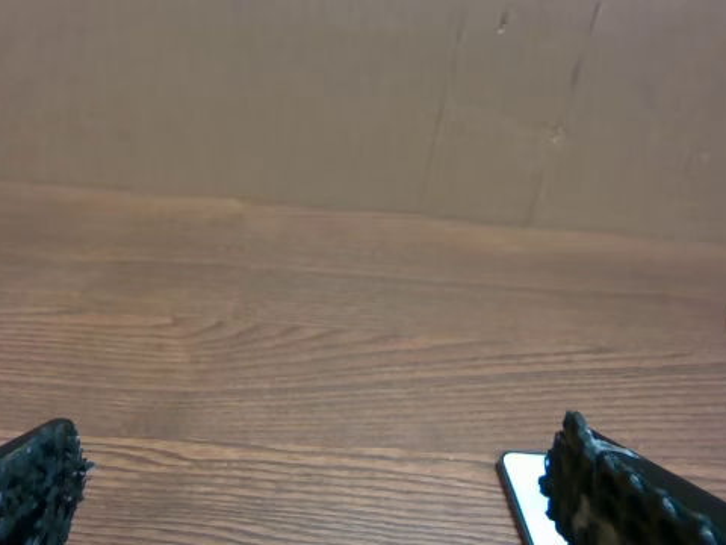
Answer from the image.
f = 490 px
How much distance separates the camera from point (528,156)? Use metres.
I'd estimate 0.611 m.
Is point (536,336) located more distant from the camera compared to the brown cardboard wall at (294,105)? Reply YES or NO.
NO.
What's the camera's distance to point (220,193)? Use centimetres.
Roughly 58.9 cm from the viewpoint.
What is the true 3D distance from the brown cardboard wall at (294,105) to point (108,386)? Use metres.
I'd say 0.365 m.
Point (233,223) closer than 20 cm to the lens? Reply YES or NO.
NO.
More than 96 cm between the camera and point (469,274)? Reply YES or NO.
NO.
